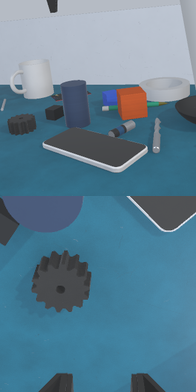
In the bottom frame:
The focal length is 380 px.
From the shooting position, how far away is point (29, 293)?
1.116 feet

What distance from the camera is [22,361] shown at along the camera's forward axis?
1.283 feet

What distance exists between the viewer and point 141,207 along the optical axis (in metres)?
0.281

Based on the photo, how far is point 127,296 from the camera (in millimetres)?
338

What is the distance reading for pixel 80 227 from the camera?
0.301 metres

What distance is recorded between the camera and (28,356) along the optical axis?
38.6 cm

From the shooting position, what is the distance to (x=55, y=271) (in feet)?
0.983
